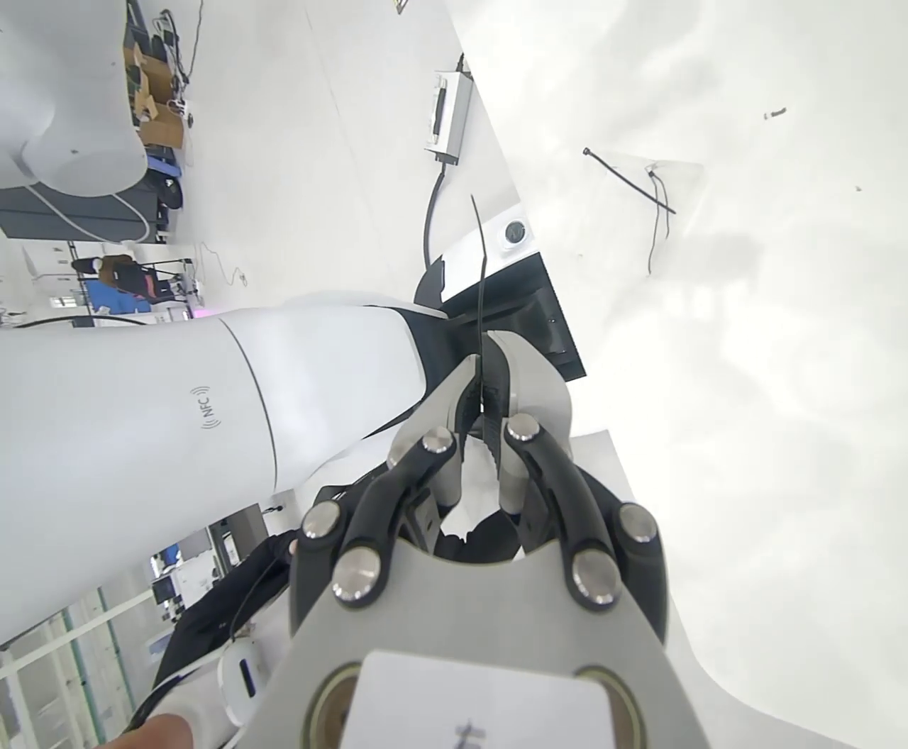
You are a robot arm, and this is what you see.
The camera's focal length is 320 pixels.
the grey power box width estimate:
128 mm
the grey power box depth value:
1102 mm
